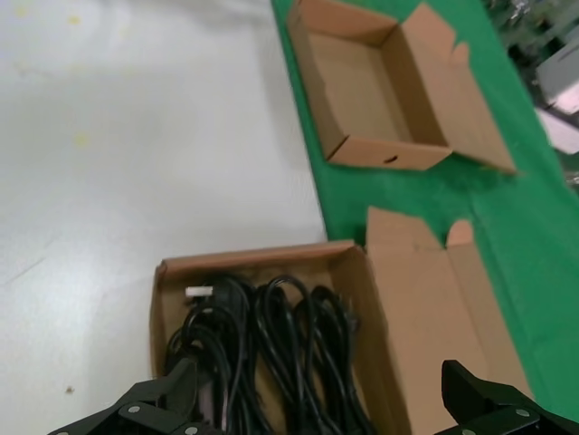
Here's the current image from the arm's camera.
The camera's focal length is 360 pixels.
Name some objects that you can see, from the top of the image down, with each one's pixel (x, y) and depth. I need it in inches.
1. open cardboard box: [382, 91], 21.6 in
2. green cloth: [526, 227], 22.4 in
3. open cardboard box: [420, 303], 14.8 in
4. black power cable: [304, 338], 12.4 in

